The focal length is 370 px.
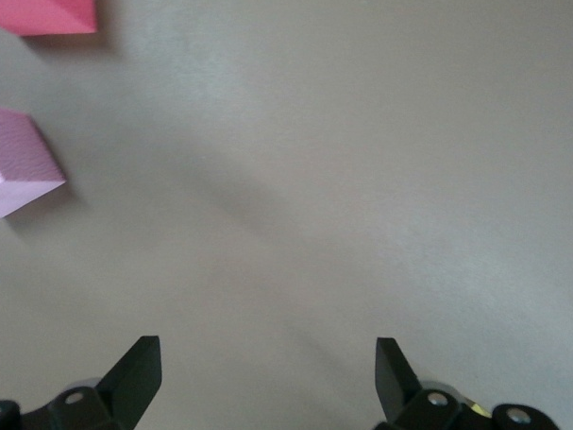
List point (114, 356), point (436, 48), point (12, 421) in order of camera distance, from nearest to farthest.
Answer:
point (12, 421), point (436, 48), point (114, 356)

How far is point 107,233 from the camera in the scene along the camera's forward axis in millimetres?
292

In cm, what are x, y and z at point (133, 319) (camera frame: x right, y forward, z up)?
(-12.5, 29.9, -8.6)

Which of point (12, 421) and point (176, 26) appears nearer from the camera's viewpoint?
point (12, 421)

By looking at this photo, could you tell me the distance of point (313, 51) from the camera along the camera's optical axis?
0.884ft

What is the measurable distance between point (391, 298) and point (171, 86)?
0.24 metres

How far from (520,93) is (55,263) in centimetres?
38.4

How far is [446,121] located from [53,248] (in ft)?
1.06

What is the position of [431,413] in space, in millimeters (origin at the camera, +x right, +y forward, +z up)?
(39, 96, -53)

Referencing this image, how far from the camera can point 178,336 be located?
0.30 metres

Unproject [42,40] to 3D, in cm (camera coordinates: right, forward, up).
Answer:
(-18.3, 27.7, 13.1)

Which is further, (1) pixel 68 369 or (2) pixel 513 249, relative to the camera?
(1) pixel 68 369

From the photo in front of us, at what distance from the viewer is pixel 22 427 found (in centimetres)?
9.9

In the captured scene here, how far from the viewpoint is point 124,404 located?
119 mm

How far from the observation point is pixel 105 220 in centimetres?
29.1

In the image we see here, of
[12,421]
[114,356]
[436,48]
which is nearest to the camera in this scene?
[12,421]

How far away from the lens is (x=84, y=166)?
28.7 centimetres

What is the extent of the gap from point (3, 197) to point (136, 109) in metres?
0.11

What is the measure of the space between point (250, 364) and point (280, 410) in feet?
0.16

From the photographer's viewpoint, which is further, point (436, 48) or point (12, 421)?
point (436, 48)

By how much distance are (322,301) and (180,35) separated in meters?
0.23

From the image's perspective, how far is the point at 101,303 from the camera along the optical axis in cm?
29.8

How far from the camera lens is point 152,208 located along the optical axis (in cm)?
28.8
